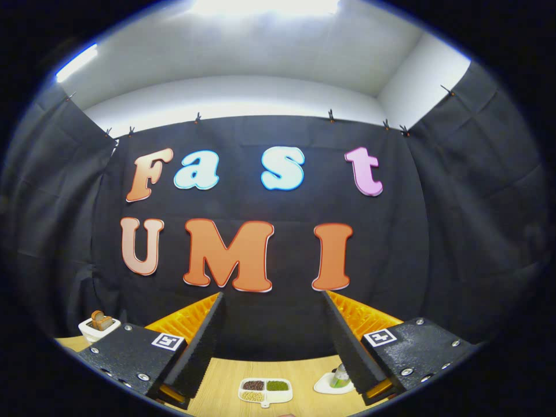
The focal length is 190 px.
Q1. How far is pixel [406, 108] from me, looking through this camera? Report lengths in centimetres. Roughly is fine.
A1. 119 centimetres

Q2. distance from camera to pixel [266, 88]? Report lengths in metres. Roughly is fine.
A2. 1.28 metres

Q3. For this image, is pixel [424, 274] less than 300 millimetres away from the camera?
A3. No

